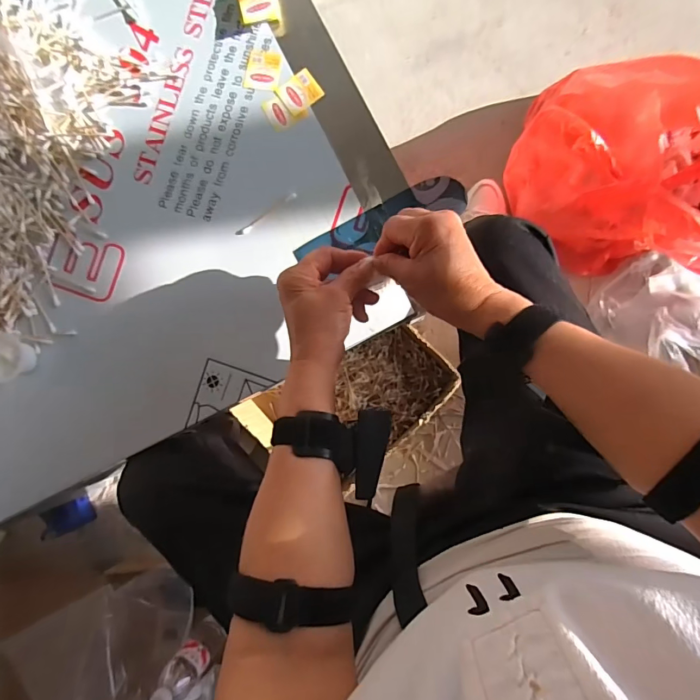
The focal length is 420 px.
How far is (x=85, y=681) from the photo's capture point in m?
0.832

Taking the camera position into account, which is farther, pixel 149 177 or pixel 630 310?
pixel 630 310

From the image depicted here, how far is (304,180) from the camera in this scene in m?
0.482

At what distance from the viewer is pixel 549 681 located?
157 millimetres

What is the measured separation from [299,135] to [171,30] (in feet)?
0.664

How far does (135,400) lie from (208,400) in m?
0.103

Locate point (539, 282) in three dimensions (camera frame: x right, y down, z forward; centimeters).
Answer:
(18.4, -6.6, 41.1)

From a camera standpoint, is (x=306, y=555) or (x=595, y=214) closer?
(x=306, y=555)

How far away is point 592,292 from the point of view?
874 mm

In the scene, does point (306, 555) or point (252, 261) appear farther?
point (252, 261)

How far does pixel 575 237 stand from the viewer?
73.0 centimetres

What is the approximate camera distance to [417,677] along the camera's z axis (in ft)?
0.619

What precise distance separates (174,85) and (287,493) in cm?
48.3

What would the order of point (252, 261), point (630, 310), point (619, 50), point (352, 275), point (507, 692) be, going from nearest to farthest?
point (507, 692), point (352, 275), point (252, 261), point (630, 310), point (619, 50)

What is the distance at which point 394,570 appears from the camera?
33.9 cm

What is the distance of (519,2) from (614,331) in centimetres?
73.9

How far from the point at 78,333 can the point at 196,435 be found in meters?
0.180

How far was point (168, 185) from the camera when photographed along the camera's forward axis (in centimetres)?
49.2

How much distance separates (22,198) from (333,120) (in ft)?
1.216

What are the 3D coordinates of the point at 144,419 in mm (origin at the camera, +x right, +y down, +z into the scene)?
(-248, 84, 510)

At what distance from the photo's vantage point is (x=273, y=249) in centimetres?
47.8

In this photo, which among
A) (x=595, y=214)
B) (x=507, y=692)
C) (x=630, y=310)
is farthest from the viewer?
(x=630, y=310)

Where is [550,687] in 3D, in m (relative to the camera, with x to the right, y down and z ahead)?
(0.073, 0.123, 0.155)
